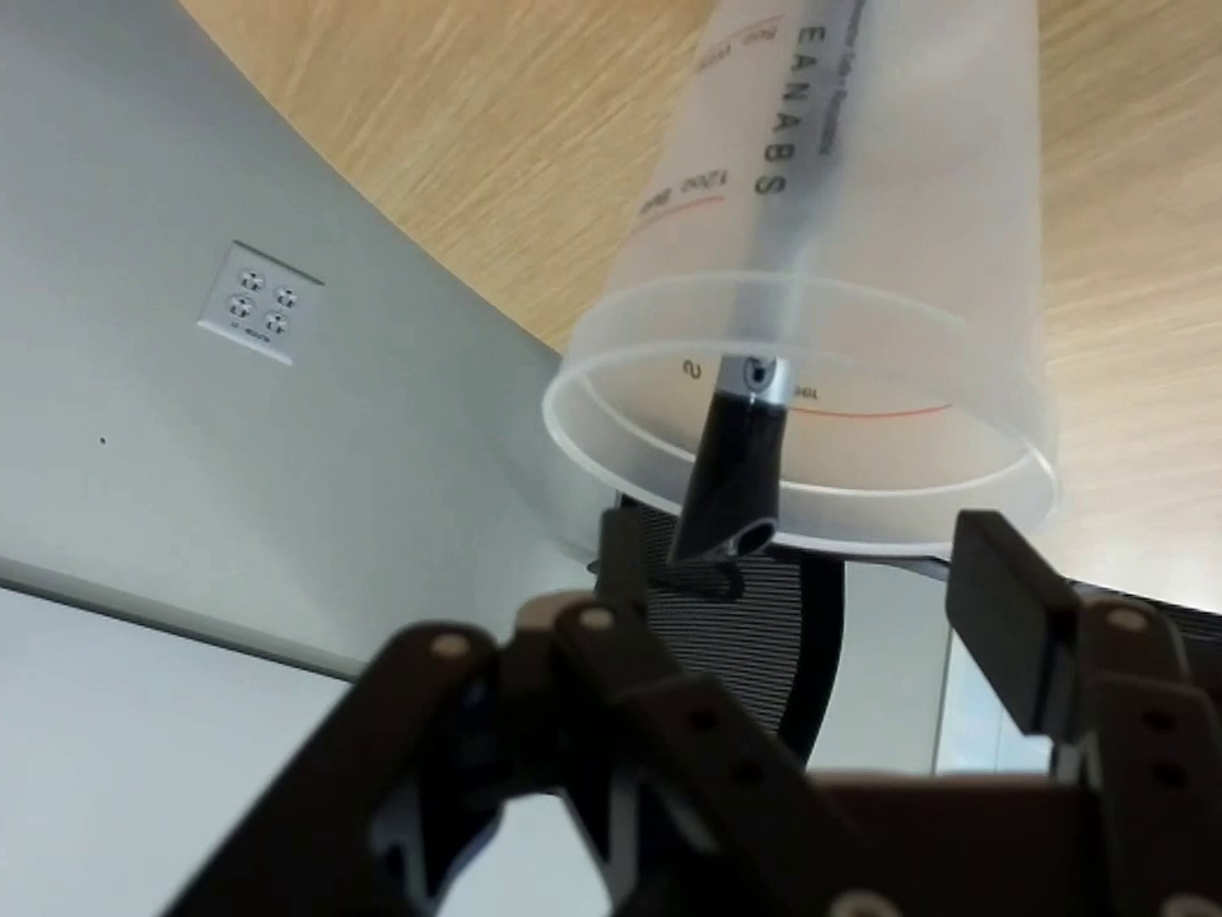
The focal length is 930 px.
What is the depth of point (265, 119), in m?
1.215
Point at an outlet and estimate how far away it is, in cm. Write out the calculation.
Position in the image: (264, 301)
Edge pixels: (245, 345), (282, 263)
Span in pixels = sqrt((282 - 245)**2 + (345 - 263)**2) = 90 px
True span ~ 11.9 cm
Distance = focal length * true span / span in pixels = 930 * 11.9 / 90 = 123.0 cm
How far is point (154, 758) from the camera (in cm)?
104.5
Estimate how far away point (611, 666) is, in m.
0.112
